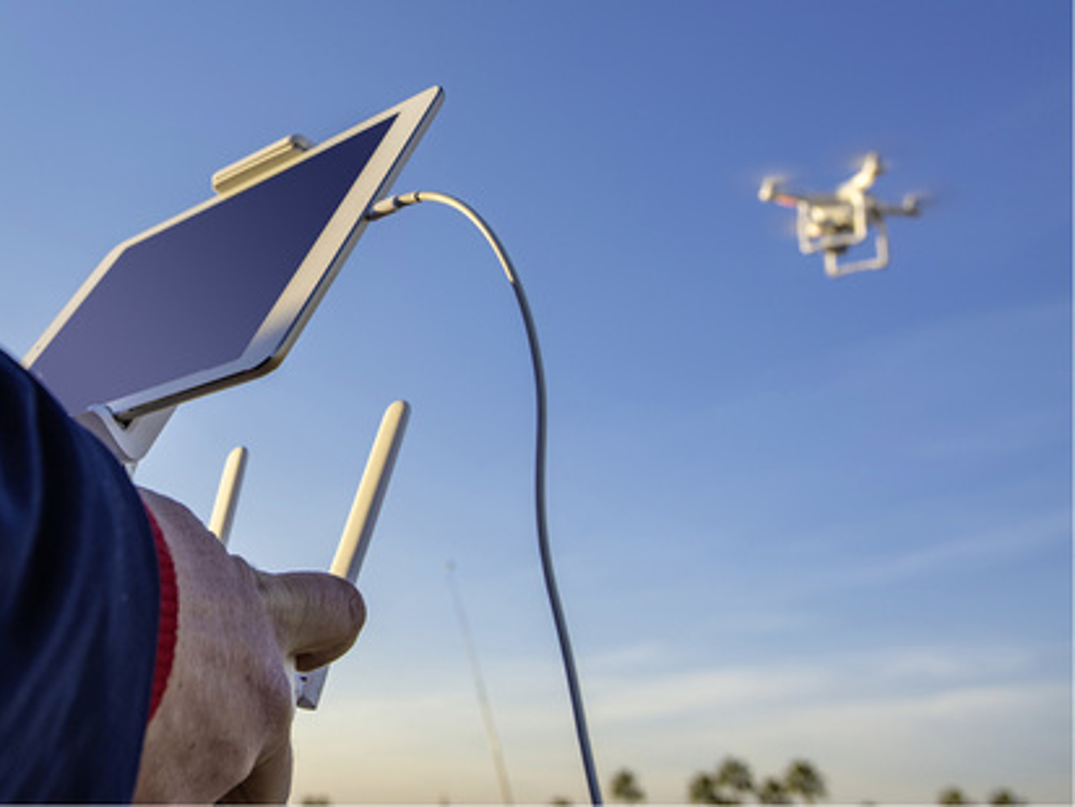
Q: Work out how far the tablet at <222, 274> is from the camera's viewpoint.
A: 0.641 meters
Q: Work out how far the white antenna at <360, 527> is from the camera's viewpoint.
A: 0.554 meters
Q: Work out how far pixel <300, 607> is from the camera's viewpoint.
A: 0.352 meters
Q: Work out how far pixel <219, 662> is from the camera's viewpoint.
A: 0.321 meters
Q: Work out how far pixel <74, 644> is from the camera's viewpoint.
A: 0.294 meters
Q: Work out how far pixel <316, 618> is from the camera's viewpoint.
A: 0.356 meters
